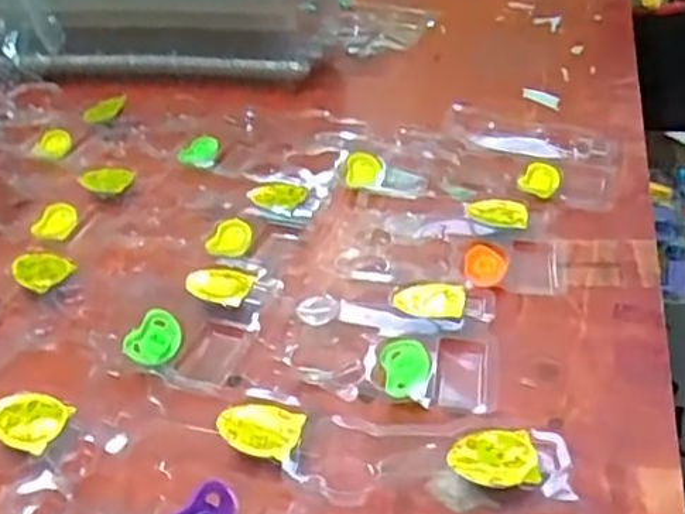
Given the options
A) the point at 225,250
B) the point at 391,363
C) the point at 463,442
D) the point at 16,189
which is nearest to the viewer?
the point at 463,442

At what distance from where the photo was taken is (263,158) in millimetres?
778

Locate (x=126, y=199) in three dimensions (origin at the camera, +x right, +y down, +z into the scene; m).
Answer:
(-0.199, -0.053, 0.739)

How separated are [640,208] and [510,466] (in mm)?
344

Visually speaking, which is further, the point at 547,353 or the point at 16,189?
the point at 16,189

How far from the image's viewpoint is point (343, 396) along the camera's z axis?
540 mm

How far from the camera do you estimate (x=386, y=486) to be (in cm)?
47.7

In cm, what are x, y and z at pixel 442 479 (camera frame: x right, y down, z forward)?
(6.0, 13.3, 47.6)

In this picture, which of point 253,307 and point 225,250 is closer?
point 253,307

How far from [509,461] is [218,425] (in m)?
0.179

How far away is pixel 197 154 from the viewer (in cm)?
80.1

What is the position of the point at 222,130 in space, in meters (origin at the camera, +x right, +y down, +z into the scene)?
(-0.126, -0.133, 0.843)

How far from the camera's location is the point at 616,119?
84.0cm

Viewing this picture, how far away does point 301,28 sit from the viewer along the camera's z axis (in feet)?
3.084

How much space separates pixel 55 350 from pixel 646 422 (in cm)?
41.3

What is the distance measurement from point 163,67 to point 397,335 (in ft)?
1.819

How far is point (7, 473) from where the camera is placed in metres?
0.493

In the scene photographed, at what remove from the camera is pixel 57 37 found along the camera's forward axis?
0.916 m

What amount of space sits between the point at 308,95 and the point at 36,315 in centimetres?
42.6

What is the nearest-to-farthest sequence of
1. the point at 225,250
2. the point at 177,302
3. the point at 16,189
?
the point at 177,302, the point at 225,250, the point at 16,189

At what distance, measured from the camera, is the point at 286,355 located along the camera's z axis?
1.808ft

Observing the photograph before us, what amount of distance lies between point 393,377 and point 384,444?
64 millimetres
